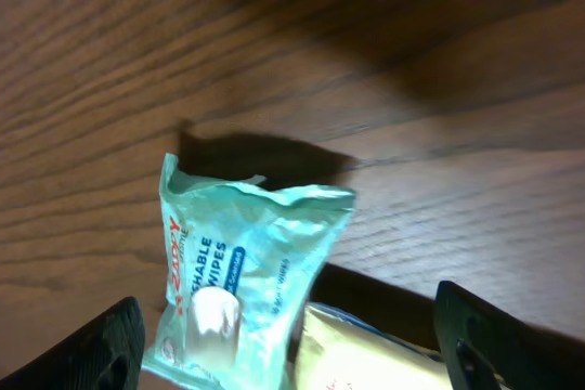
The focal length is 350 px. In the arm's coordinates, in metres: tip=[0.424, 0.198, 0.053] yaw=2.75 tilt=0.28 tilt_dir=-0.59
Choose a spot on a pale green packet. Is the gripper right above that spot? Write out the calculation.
Pale green packet: at (250, 236)
Going straight down, the gripper lands at: (303, 262)
Gap right in the image: about -0.020 m
Gap up in the image: about 0.007 m
Image right, in the arm's axes = (cos(yaw), sin(yaw)) = (cos(2.75), sin(2.75)) = (-0.924, 0.382)
Image up, in the arm's axes = (-sin(yaw), cos(yaw)) = (-0.382, -0.924)
Move = gap right * image right + gap up * image up = -0.020 * (-0.924, 0.382) + 0.007 * (-0.382, -0.924) = (0.016, -0.014) m
New position = tip + move = (0.424, 0.198) + (0.016, -0.014) = (0.440, 0.184) m
Length of the move = sqrt(0.016^2 + (-0.014)^2) = 0.021 m
Lined up (within 0.02 m)? 0.021 >= 0.02, so no
